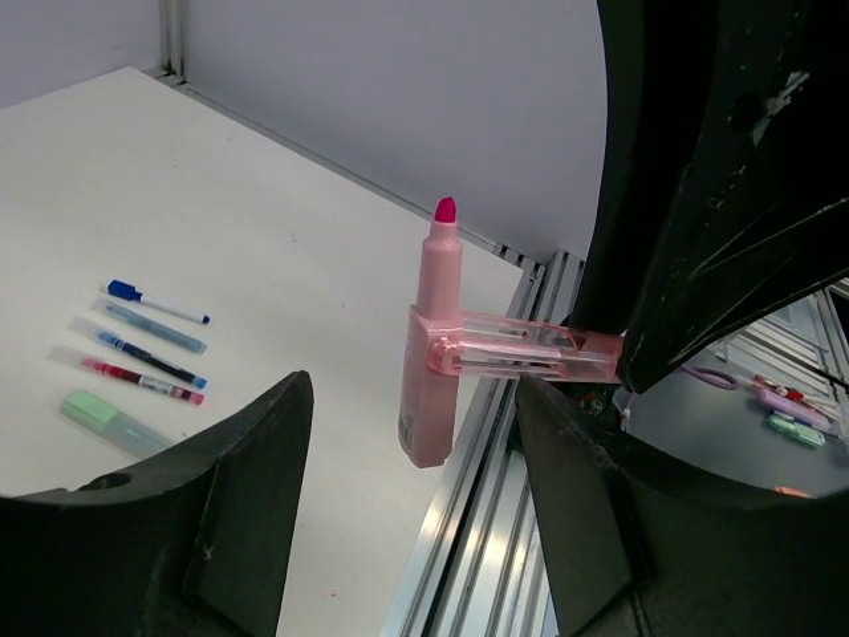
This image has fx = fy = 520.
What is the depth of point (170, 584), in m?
0.070
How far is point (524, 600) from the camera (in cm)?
46.8
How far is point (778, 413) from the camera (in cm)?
74.9
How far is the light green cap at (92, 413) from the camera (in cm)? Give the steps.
Actual size ≈ 4.2 cm
Edge pixels: (66, 398), (109, 423)
Size in the image = sqrt((109 - 66)^2 + (423 - 398)^2) = 50 px
Depth = focal length * actual size / size in the image = 520 * 4.2 / 50 = 43.7 cm
